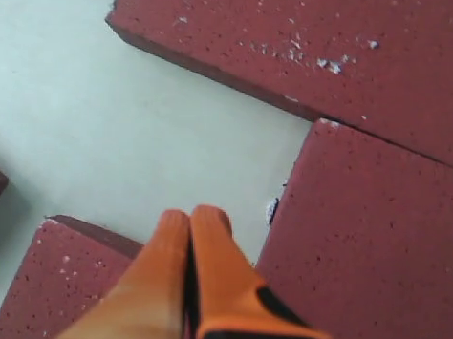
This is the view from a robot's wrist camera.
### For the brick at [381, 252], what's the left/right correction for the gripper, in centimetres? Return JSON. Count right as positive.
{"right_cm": 10.4}

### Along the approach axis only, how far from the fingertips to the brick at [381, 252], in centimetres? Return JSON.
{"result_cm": 11.3}

